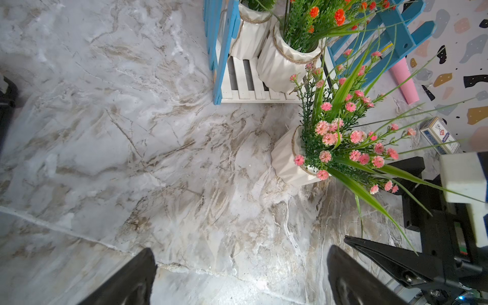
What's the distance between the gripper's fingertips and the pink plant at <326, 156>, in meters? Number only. 0.154
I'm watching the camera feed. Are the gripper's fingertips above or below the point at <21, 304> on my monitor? above
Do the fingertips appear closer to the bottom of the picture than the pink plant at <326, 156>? yes
